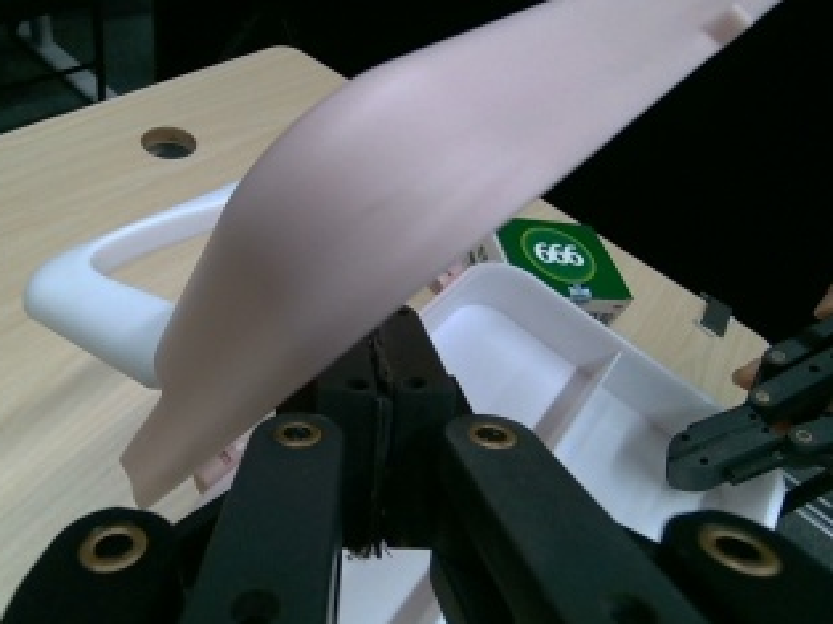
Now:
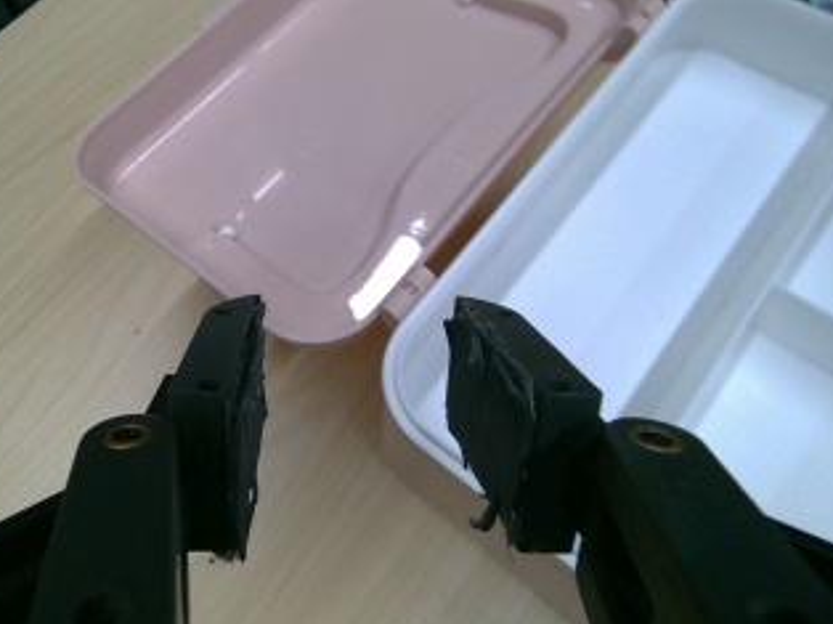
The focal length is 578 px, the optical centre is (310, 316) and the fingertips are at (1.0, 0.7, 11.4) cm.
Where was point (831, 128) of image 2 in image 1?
[577, 384]
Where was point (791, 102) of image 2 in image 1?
[551, 359]
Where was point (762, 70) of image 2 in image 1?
[533, 332]
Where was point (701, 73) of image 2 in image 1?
[493, 324]
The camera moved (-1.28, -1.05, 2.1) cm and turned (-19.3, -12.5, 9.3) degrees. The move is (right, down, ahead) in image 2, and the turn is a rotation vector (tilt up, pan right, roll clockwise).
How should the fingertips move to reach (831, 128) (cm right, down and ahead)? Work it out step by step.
In image 1: (577, 384)
Lens distortion: small
Corrected for the turn = (577, 384) rotated by (19.3, 12.5, -9.3) degrees = (755, 118)
Parallax in x = 755 - 831 = -76 px
Pixels from centre = 755 - 310 = 445 px
Depth = (focal length * move right - pixels from centre * move ahead) / parallax = (578 * (-1.28) - 445 * 2.1) / (-76) = (-739.84 - 934.5) / (-76) = -1674.34 / (-76) = 22.0 cm
Right of the camera ≈ 20.1 cm
Down from the camera ≈ -7.2 cm
Offset = (right, down, depth) - fingertips = (20.1, -7.2, 22.0) - (1.0, 0.7, 11.4) = (19.1, -7.9, 10.6) cm
Between the fingers? no
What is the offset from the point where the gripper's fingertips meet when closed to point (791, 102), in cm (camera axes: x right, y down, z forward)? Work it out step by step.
In image 1: (551, 359)
Lens distortion: small
Corrected for the turn = (551, 359) rotated by (19.3, 12.5, -9.3) degrees = (721, 93)
Parallax in x = 721 - 791 = -70 px
Pixels from centre = 721 - 310 = 411 px
Depth = (focal length * move right - pixels from centre * move ahead) / parallax = (578 * (-1.28) - 411 * 2.1) / (-70) = (-739.84 - 863.1) / (-70) = -1602.94 / (-70) = 22.9 cm
Right of the camera ≈ 19.3 cm
Down from the camera ≈ -8.6 cm
Offset = (right, down, depth) - fingertips = (19.3, -8.6, 22.9) - (1.0, 0.7, 11.4) = (18.3, -9.3, 11.5) cm
Between the fingers? no
